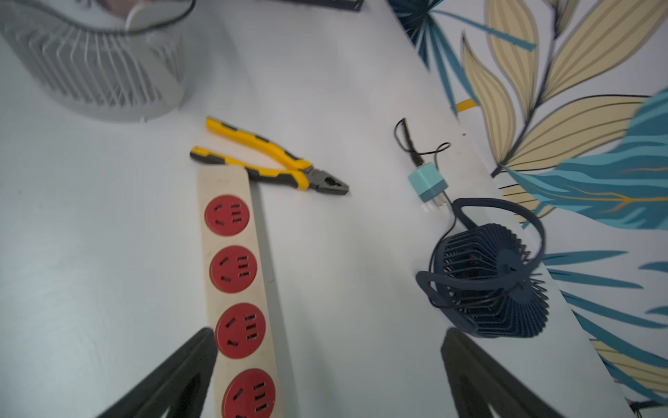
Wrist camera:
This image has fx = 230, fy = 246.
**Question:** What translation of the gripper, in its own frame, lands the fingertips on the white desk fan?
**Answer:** 19.0 cm left, 9.9 cm up and 16.4 cm forward

